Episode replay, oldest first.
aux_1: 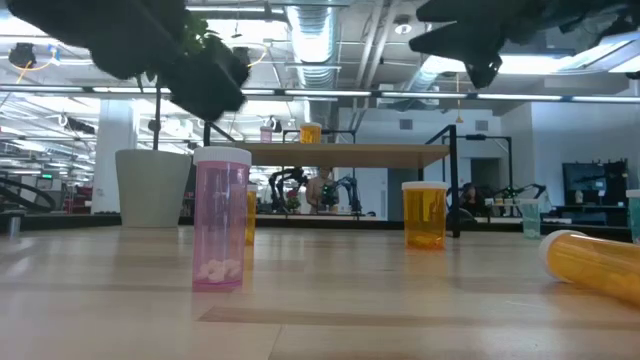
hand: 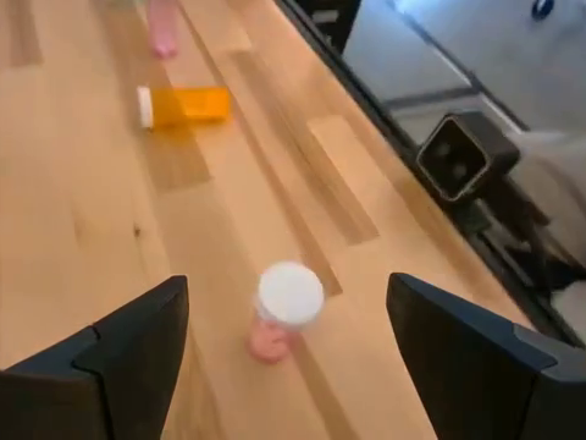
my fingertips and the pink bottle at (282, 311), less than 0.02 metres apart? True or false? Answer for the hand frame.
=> false
